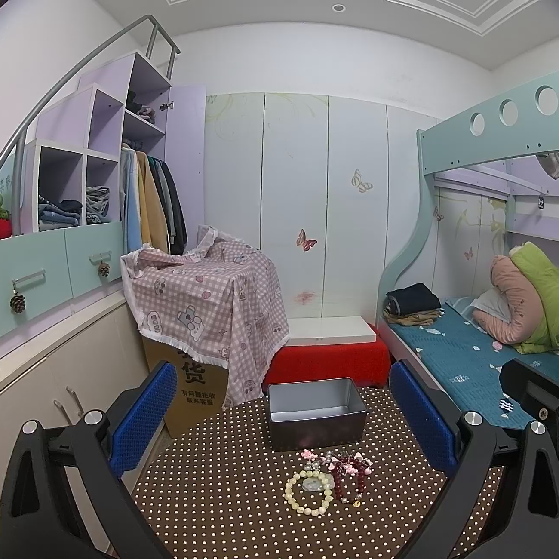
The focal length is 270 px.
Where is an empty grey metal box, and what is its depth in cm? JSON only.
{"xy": [314, 412], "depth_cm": 44.2}
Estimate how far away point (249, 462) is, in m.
0.331
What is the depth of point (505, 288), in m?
1.188
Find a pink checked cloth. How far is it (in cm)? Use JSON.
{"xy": [207, 301], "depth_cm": 89.5}
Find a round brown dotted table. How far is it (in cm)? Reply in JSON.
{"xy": [215, 507], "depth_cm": 24.5}
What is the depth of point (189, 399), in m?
1.060
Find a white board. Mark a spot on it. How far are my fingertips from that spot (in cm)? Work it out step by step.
Where the fingertips would meet: pixel (285, 357), depth ≈ 13.1 cm
White board: pixel (331, 330), depth ≈ 154.2 cm
Forward = object depth - fingertip depth = 154.2 - 13.1 = 141.1 cm
Right of the fingertips ≈ 26.8 cm
Down from the fingertips ≈ 21.5 cm
Straight-line distance = sqrt(forward^2 + right^2 + down^2) = sqrt(141.1^2 + 26.8^2 + 21.5^2) = 145.2 cm
